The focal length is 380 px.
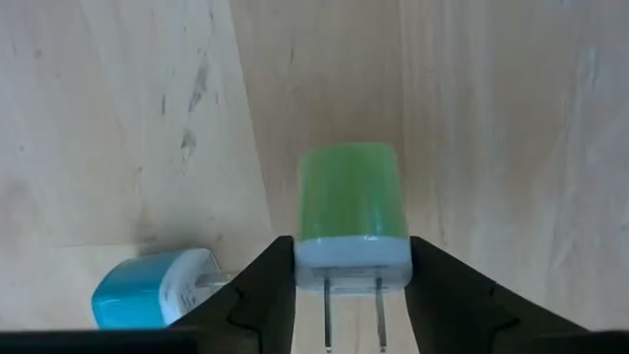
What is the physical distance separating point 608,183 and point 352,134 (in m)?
0.075

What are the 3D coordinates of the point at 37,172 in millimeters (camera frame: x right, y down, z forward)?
(-99, -2, 133)

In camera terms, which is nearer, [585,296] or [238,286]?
[238,286]

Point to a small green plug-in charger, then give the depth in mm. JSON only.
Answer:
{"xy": [352, 214], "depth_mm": 88}

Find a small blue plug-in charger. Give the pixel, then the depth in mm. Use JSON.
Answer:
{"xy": [154, 290], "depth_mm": 112}

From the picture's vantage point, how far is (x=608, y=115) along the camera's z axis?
0.100 m

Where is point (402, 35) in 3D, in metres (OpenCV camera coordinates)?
(0.023, -0.037, 0.099)

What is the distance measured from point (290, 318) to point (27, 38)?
113 millimetres

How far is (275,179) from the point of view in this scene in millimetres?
122

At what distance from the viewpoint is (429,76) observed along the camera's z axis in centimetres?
10.2

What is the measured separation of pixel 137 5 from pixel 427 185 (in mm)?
99

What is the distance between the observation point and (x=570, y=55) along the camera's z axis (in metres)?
0.096

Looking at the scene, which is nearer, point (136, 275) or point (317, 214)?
point (317, 214)

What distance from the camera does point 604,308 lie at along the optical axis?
0.411 feet

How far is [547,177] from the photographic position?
10.9 cm

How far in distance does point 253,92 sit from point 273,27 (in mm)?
19

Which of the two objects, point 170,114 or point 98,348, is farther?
point 170,114

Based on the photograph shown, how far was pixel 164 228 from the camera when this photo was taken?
0.136m

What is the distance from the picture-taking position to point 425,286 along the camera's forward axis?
0.279ft
